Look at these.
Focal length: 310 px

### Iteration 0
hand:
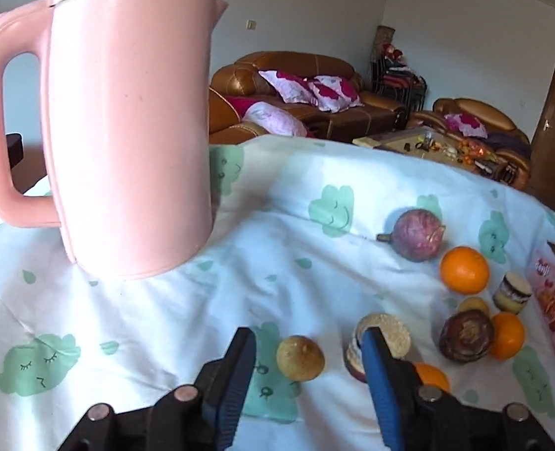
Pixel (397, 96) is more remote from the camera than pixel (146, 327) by 337.8 cm.
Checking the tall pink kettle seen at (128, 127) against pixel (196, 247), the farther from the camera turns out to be pixel (196, 247).

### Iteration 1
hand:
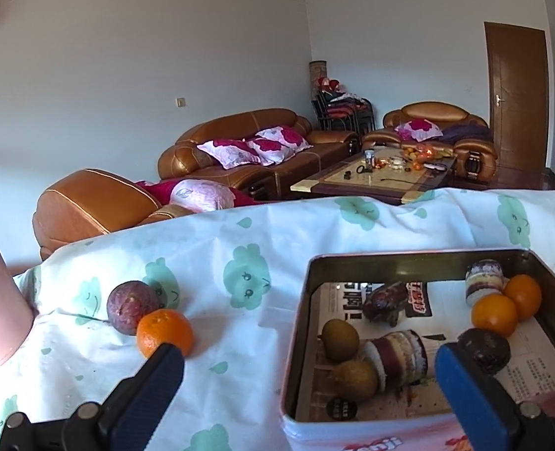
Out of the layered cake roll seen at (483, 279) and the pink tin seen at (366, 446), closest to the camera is the pink tin.
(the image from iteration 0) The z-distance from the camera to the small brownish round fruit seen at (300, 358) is 14.7 cm.
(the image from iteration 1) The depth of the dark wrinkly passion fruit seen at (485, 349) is 14.2 cm.
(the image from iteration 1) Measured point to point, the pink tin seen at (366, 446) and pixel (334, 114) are 412.9 cm apart.
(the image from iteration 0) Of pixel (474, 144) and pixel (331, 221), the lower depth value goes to pixel (331, 221).
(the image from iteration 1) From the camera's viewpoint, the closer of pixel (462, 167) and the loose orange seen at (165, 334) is the loose orange seen at (165, 334).
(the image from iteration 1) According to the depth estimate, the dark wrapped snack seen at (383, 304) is 19.6 cm from the camera.
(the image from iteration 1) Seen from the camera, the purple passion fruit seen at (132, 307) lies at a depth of 23.3 cm.
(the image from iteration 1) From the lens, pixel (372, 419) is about 14.5 cm away.
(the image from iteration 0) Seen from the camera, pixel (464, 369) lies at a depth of 16.4 cm.
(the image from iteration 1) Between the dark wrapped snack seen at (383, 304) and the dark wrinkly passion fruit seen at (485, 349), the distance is 7.9 cm.
